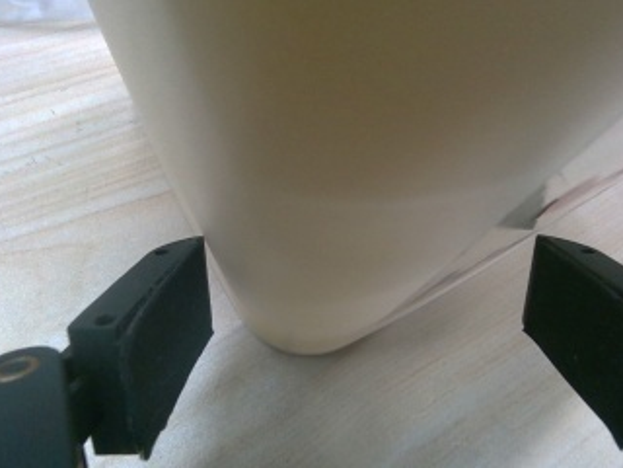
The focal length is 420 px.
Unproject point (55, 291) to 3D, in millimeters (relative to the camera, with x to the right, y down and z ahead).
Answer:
(-79, 18, 132)

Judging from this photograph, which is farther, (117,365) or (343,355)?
(343,355)

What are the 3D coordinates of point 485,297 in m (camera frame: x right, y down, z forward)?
(0.062, 0.023, 0.148)

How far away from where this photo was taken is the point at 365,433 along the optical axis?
125 mm

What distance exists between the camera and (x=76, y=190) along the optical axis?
0.486 ft

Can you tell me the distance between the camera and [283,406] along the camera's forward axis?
0.125m

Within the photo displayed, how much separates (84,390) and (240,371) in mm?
69

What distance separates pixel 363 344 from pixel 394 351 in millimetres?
10

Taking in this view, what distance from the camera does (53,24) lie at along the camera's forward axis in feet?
0.588

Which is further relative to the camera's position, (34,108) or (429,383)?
(34,108)

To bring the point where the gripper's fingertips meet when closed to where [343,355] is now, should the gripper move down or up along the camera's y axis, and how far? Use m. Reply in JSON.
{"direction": "down", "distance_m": 0.031}

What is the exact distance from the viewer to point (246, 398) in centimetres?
12.5

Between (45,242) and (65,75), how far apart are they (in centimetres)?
7.3

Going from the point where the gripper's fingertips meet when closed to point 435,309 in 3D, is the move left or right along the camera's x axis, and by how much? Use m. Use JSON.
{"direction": "right", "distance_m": 0.029}

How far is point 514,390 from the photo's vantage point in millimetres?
135

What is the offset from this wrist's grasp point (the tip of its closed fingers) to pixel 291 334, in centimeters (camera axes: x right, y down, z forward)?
(-1.9, 2.0, 0.1)

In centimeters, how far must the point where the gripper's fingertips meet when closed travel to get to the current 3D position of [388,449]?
5.8

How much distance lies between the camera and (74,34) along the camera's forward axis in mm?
179

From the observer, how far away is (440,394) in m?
0.132

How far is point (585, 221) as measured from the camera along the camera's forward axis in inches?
6.62

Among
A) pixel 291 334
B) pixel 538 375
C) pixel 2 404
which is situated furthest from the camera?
pixel 538 375

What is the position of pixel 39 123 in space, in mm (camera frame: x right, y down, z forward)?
(-100, -40, 158)

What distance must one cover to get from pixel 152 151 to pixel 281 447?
0.110 m

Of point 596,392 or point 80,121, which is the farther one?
point 80,121

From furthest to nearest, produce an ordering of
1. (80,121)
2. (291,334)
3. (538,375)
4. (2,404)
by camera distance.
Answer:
(80,121)
(538,375)
(291,334)
(2,404)

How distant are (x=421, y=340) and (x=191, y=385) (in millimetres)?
73
